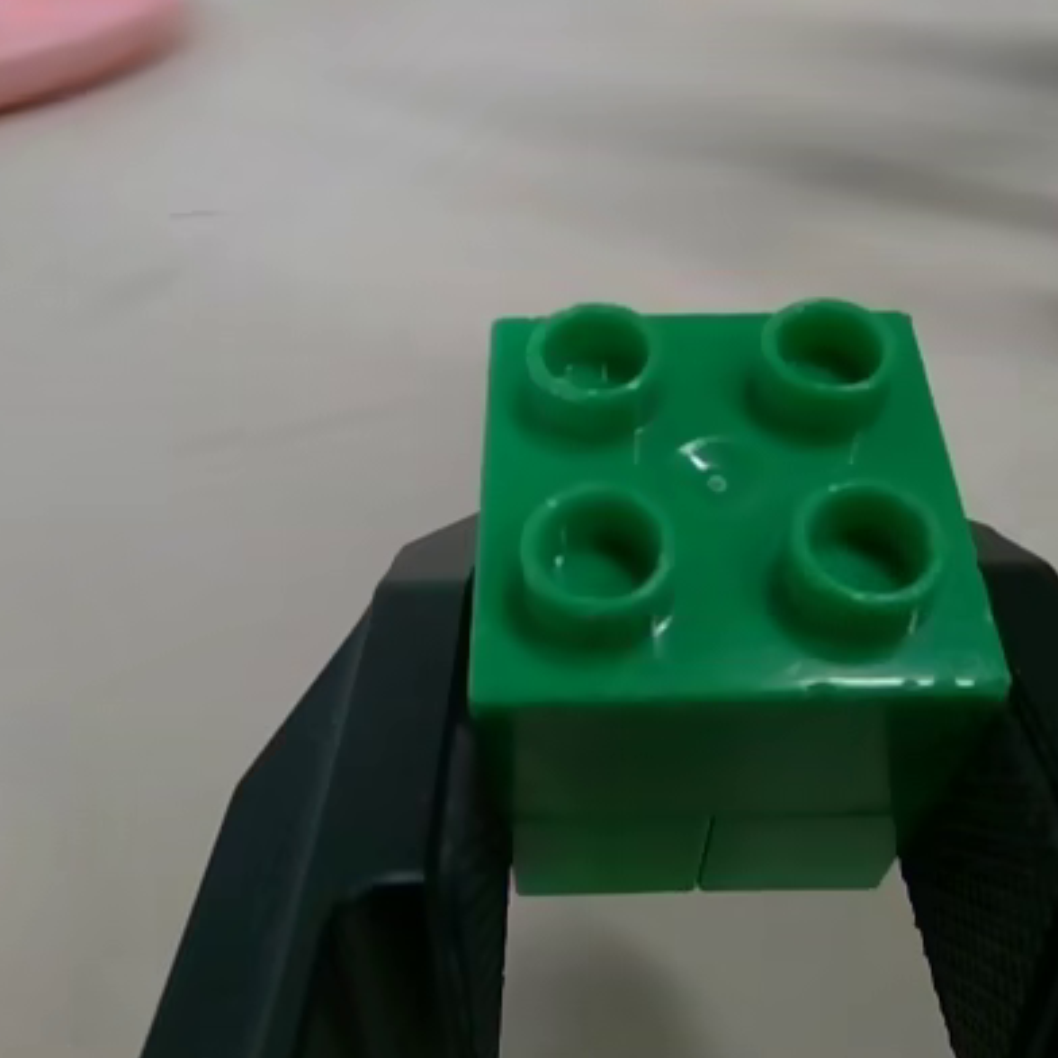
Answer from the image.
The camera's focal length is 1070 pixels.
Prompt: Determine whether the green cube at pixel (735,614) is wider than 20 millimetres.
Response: yes

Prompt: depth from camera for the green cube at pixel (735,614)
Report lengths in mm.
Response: approx. 67 millimetres

